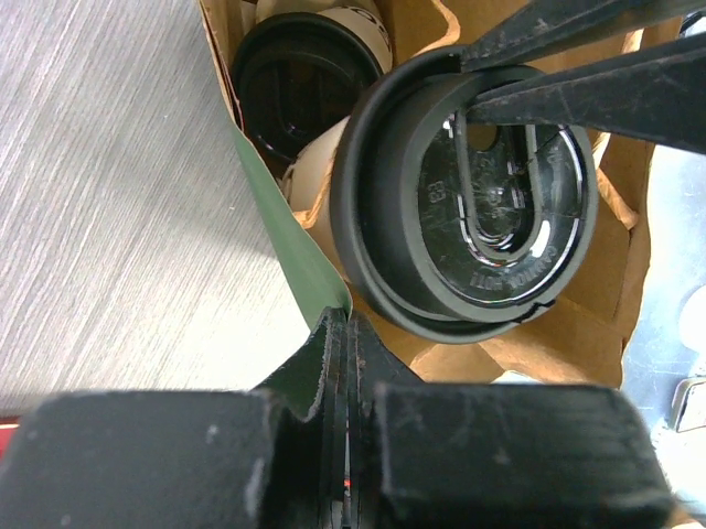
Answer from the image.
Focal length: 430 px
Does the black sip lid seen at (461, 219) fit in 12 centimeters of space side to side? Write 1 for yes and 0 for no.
1

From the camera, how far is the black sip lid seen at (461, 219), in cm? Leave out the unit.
11.9

